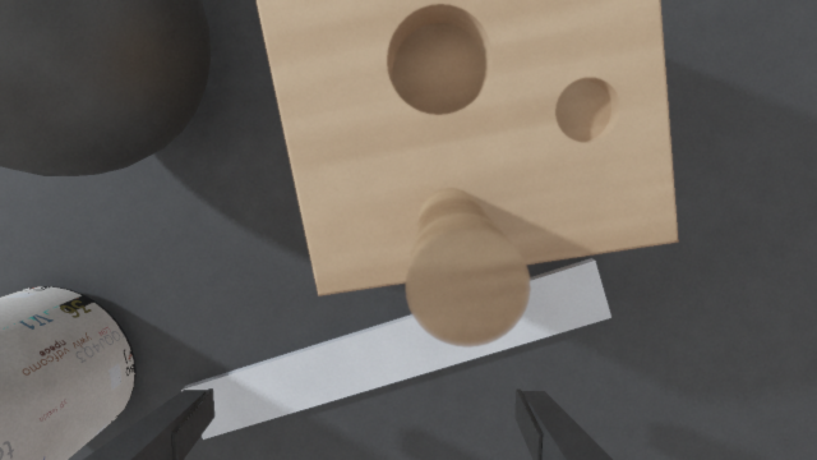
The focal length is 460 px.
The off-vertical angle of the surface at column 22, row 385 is 0°.
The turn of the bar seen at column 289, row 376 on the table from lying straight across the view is 19°.
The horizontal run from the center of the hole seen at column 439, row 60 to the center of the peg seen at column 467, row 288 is 27mm.
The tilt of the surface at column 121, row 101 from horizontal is 64°.
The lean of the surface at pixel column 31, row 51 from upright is 54°.
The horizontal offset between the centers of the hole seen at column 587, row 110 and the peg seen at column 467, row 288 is 30mm.
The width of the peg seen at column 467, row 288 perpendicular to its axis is 11mm.
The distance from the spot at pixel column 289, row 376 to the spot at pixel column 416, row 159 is 101mm.
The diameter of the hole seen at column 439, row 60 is 18mm.
